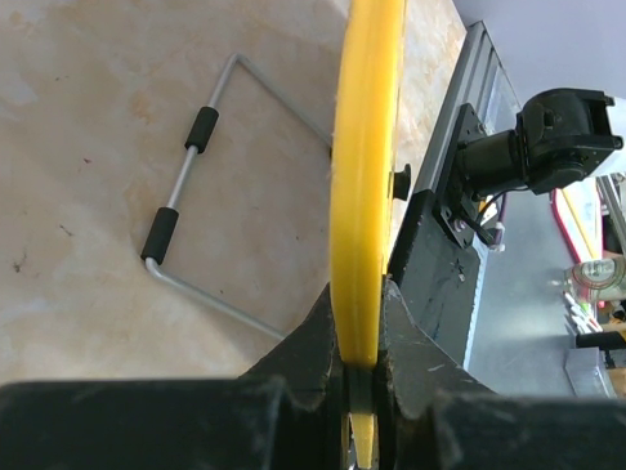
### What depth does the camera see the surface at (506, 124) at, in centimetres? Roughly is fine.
72 centimetres

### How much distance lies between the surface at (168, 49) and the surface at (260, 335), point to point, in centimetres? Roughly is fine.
16 centimetres

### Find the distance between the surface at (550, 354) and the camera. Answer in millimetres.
671 millimetres

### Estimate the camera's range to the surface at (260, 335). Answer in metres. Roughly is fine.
0.28 metres

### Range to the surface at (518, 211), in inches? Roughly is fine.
27 inches

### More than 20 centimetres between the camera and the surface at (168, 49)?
yes

